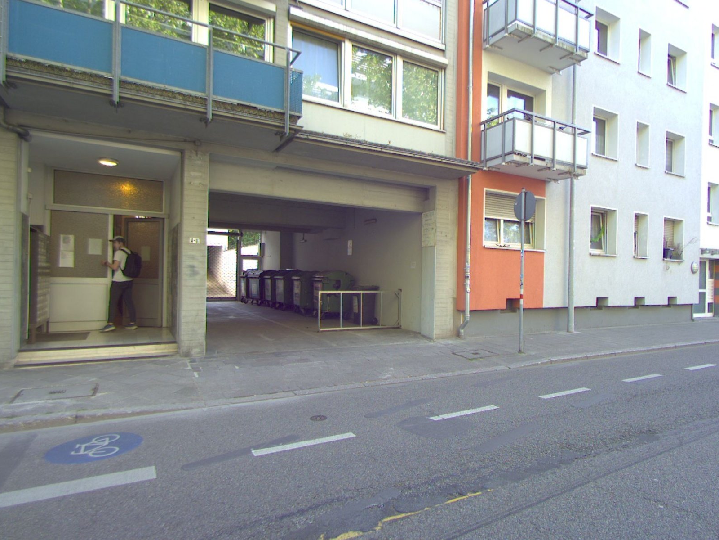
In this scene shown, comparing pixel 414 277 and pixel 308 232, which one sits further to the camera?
pixel 308 232

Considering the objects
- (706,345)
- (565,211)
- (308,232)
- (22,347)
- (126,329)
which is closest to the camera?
(22,347)

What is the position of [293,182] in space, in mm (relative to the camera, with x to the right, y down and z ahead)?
(-1323, -1708, 9056)

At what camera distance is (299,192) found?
357 inches

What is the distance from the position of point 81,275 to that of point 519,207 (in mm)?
8835

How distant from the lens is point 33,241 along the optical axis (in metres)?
7.47

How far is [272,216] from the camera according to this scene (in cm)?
1356

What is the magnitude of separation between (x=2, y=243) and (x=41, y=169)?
2.86m

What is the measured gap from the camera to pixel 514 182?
10894 millimetres

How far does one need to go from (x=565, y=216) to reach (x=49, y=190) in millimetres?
11904

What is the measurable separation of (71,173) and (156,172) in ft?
4.94

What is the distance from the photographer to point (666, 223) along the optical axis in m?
14.7

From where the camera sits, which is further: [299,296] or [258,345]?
[299,296]

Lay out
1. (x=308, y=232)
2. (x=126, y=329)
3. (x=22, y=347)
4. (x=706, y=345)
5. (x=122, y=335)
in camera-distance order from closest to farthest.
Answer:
(x=22, y=347) → (x=122, y=335) → (x=126, y=329) → (x=706, y=345) → (x=308, y=232)

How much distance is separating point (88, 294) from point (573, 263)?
11713mm

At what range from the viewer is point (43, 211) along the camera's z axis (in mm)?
8862

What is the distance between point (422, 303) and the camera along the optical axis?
10.4 m

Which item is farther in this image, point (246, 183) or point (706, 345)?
point (706, 345)

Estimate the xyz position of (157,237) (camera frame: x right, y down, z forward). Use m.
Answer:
(-4.28, -0.67, 9.73)

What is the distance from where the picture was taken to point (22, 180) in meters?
7.23

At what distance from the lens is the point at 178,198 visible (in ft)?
24.9

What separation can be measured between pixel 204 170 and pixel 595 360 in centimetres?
803

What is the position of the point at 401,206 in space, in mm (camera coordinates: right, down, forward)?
(979, -1415, 10272)
